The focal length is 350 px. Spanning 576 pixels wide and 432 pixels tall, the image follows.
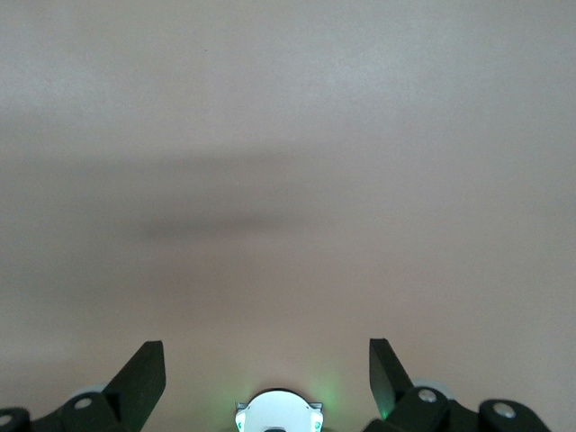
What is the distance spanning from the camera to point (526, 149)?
0.57m

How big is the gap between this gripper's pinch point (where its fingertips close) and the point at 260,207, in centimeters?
46.9

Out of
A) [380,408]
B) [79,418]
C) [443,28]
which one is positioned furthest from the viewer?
[443,28]

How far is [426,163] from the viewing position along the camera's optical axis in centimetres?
59.1

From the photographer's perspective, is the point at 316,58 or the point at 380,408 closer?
the point at 380,408

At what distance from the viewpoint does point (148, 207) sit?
2.078 feet

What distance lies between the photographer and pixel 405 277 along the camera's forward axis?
656mm

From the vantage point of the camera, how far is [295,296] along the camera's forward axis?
0.68m

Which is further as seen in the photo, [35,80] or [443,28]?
[35,80]

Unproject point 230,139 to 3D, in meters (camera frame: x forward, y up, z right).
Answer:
(0.590, 0.131, -0.101)

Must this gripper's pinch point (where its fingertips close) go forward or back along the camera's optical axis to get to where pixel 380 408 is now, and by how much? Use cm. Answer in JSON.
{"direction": "back", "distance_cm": 2.6}

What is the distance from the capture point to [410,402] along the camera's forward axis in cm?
10.1

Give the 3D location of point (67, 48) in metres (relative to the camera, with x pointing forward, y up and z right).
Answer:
(0.554, 0.272, -0.359)

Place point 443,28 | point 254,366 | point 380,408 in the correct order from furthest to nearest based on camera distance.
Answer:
point 254,366, point 443,28, point 380,408

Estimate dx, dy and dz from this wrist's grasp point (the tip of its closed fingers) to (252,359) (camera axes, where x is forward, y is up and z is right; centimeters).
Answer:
(55.9, -23.6, -6.8)

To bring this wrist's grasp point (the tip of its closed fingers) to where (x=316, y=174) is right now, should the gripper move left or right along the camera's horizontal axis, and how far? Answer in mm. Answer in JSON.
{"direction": "right", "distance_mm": 56}

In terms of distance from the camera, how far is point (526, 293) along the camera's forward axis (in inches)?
25.82

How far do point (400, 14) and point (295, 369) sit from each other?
2.219 ft

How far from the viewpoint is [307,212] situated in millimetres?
624

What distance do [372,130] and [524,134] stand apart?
0.25m

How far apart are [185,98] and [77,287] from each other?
43.3 cm

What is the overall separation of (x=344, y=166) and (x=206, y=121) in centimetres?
24.4

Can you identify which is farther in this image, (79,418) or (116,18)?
(116,18)

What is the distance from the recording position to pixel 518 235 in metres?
0.62

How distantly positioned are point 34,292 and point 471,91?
888 mm

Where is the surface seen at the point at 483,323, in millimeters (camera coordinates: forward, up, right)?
(680, -209, 381)

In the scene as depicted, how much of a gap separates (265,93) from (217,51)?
0.10m
